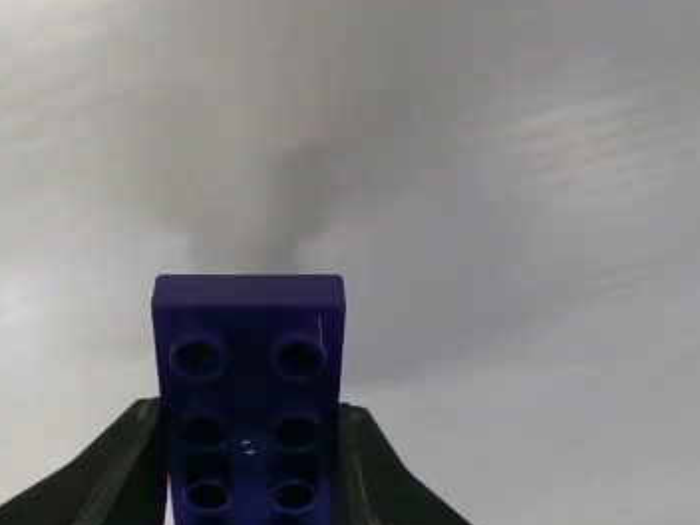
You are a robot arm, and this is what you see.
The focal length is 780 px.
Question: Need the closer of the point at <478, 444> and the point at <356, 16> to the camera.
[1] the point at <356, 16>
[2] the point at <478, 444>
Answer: [1]

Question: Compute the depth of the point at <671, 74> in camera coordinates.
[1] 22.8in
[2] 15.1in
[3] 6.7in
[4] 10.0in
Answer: [3]

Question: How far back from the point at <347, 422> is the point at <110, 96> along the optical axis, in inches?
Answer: 1.0in

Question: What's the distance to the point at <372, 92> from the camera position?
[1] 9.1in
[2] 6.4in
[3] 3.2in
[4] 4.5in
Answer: [2]

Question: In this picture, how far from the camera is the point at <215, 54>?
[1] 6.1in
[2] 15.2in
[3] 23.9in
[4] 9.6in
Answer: [1]

